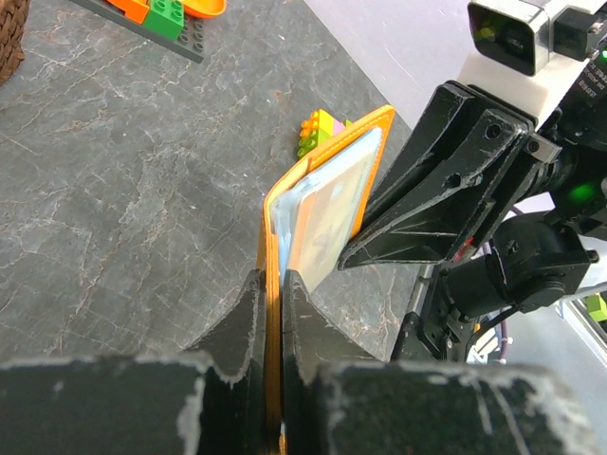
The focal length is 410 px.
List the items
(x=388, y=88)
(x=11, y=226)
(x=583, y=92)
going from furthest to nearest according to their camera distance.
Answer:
(x=388, y=88) → (x=583, y=92) → (x=11, y=226)

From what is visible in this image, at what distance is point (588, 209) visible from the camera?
308 mm

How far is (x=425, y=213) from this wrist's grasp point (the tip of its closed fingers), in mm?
134

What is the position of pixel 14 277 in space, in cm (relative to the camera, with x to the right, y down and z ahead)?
(-15.8, 2.7, 21.4)

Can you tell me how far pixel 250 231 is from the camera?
34.5 centimetres

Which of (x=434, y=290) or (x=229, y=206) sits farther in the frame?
(x=434, y=290)

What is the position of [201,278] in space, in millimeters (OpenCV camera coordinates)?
(-74, 37, 292)

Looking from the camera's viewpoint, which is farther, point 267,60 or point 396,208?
point 267,60

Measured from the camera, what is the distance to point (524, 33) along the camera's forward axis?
207mm

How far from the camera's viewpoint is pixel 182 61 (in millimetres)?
388

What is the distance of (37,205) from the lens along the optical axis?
0.24 meters

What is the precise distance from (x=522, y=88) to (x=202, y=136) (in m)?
0.25

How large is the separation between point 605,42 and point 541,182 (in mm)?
89

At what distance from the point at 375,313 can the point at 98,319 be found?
25.7 cm

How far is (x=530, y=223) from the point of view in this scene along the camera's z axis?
1.385ft

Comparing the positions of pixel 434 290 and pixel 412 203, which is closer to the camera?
pixel 412 203

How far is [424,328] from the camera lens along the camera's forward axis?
1.418ft

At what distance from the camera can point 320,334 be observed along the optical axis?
89mm

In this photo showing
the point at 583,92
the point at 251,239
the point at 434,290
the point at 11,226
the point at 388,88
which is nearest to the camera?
the point at 11,226

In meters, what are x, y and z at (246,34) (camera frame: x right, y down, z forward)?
(-0.069, -0.230, 0.485)

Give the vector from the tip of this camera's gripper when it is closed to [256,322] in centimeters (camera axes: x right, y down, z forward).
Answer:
(-0.1, 0.3, -5.4)

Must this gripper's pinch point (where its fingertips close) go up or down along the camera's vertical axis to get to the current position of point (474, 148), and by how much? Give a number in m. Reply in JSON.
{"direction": "up", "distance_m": 0.063}

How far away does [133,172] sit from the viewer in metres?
0.29

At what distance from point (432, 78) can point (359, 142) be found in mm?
567

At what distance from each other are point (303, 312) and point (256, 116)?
353 millimetres

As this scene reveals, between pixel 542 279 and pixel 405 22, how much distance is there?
44.5cm

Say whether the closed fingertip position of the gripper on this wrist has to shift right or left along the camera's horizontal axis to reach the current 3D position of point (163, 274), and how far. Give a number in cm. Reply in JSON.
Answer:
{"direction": "left", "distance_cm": 8.5}
